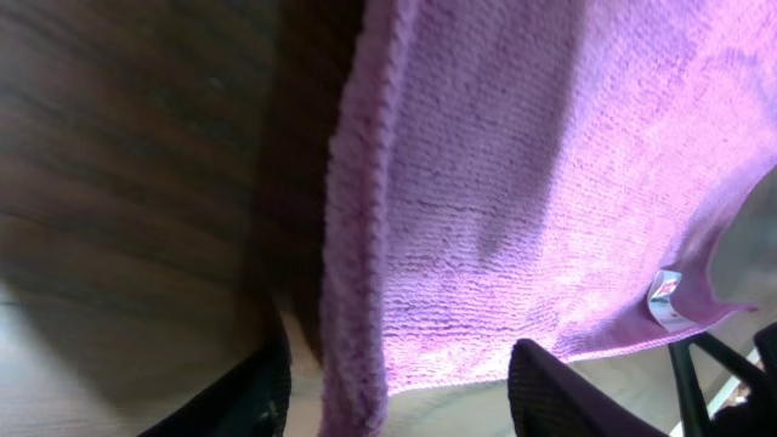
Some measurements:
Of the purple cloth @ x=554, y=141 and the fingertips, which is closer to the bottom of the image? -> the fingertips
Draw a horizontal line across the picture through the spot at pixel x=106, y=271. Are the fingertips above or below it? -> below
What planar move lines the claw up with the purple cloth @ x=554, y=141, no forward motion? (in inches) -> right: 1.8 inches, up: 1.7 inches
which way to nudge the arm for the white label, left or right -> right
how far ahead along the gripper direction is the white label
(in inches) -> 3.9 inches
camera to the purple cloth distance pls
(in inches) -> 4.4 inches
